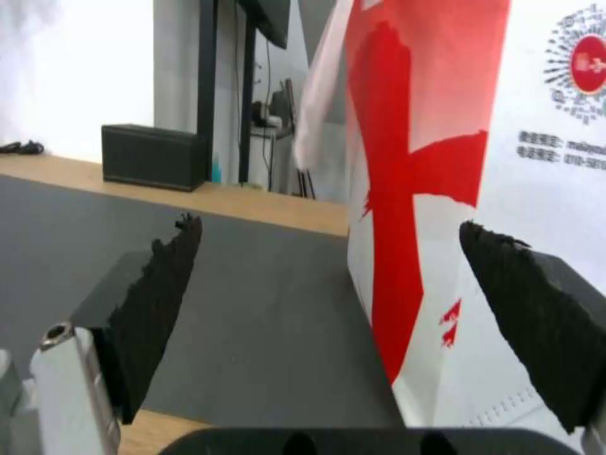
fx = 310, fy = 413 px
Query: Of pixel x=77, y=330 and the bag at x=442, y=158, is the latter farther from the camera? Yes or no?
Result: Yes
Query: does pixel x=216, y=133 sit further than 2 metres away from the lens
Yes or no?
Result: No
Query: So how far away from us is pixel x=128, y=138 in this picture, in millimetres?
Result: About 688 millimetres
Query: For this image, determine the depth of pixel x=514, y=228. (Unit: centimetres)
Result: About 17.6 centimetres
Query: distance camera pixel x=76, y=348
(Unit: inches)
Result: About 2.7 inches
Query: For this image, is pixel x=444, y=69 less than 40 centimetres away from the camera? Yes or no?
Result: Yes
